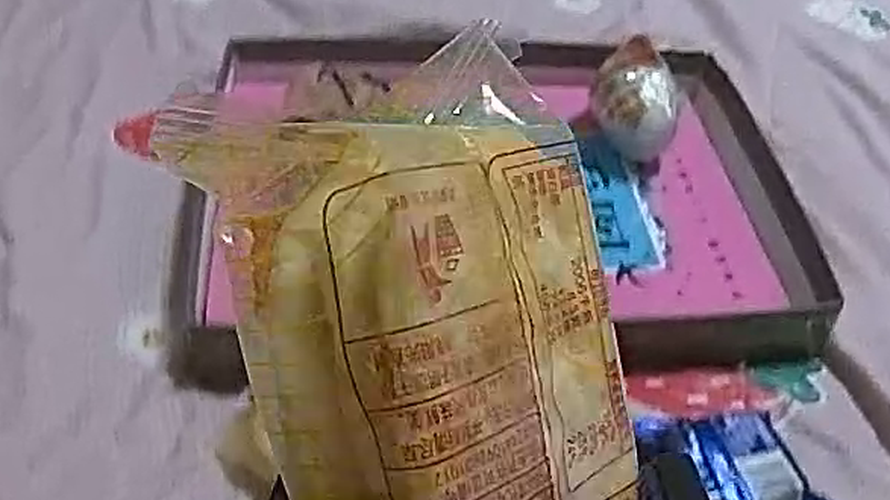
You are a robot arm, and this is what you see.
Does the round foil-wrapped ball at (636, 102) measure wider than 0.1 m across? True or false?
false
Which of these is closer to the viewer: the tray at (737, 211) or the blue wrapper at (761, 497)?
blue wrapper
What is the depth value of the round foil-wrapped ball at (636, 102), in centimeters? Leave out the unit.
51.4
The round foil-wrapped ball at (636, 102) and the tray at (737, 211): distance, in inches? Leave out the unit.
3.3
